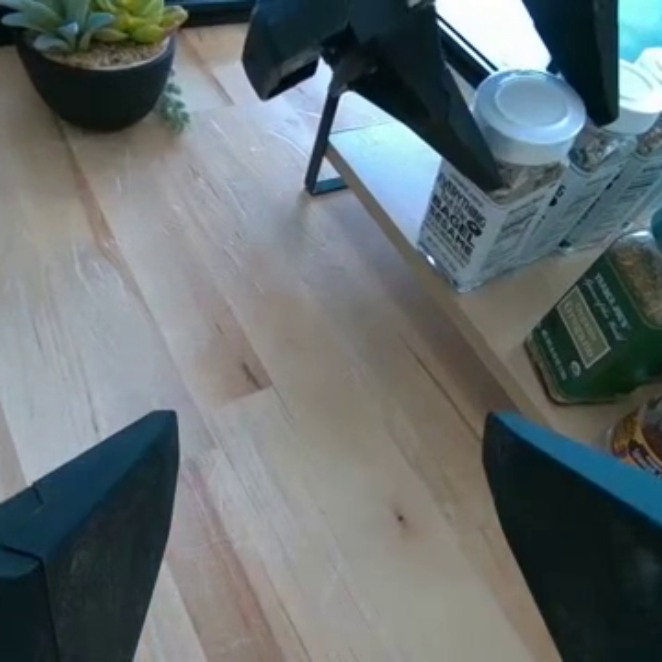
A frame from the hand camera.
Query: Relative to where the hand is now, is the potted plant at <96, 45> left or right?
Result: left
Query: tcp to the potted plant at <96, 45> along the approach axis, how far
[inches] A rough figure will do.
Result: 12 inches
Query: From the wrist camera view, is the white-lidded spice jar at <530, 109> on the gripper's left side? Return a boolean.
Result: false
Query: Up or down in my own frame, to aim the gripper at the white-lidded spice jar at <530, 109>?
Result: up
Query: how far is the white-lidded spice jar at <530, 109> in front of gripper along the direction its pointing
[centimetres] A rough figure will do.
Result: 16 centimetres
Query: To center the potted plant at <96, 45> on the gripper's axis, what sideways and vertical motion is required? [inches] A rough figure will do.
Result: 5 inches left, 4 inches up
